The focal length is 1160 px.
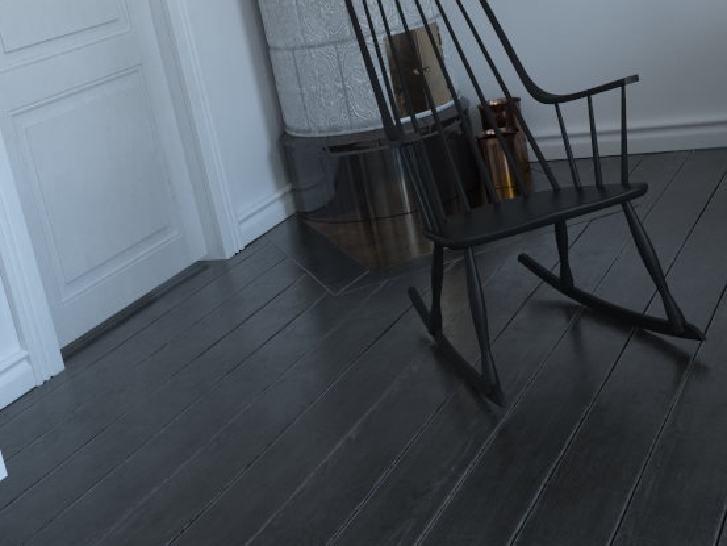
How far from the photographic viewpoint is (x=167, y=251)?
4.06m

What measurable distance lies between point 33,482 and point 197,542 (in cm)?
61

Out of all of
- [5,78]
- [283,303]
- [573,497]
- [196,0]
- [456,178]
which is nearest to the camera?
[573,497]

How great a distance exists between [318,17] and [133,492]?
2.11 metres

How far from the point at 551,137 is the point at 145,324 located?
1.86m

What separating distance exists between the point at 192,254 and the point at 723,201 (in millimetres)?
1831

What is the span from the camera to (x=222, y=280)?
4001 millimetres

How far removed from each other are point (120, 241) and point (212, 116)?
63 centimetres

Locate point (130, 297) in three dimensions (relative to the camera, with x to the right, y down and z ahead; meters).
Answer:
(-0.78, 0.08, 3.88)

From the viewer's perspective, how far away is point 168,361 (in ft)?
11.0

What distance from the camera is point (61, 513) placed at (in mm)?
2606

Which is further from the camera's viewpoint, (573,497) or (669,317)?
(669,317)

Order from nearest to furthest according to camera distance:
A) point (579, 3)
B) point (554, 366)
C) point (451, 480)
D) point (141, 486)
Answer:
1. point (451, 480)
2. point (141, 486)
3. point (554, 366)
4. point (579, 3)

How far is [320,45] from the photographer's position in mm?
4196

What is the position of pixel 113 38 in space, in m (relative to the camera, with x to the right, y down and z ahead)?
(-0.84, -0.79, 3.81)

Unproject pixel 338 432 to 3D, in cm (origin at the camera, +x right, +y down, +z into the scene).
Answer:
(-6, 37, 272)

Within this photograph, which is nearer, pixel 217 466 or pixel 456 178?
pixel 217 466

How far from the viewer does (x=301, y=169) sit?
14.6 feet

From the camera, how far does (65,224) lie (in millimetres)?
3596

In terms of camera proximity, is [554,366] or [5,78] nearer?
[554,366]

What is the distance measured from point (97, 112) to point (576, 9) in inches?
74.5

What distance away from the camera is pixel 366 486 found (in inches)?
97.0

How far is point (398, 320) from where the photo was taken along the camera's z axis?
3328 mm
